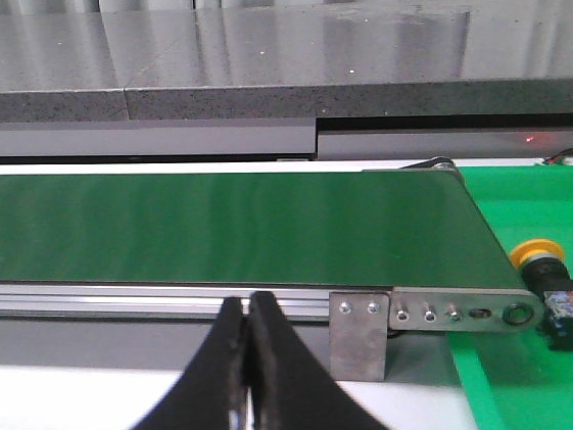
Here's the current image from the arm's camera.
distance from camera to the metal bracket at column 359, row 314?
Estimated at 29.0 cm.
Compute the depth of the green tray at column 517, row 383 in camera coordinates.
About 30.4 cm.
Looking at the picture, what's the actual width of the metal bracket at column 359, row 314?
Around 3.2 cm, I'd say.
